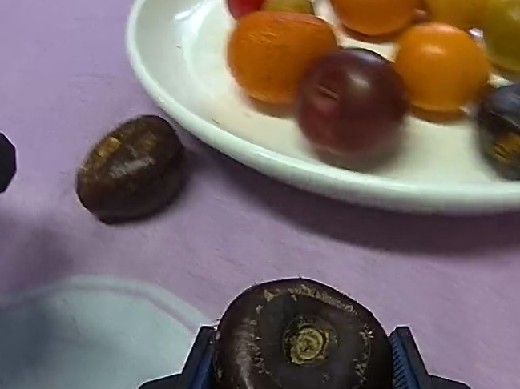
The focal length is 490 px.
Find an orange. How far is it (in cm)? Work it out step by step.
Position in the image: (274, 51)
Endpoints: (242, 89), (304, 13)
Size in pixels = √((304 − 242)² + (89 − 13)²) = 98 px
Physical size ≈ 3.8 cm
Depth = focal length × physical size / size in pixels = 490 × 3.8 / 98 = 19.0 cm
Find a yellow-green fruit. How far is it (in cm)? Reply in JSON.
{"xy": [519, 26], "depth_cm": 19.0}
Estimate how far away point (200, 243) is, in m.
0.165
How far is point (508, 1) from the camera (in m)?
0.193
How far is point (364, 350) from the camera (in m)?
0.107
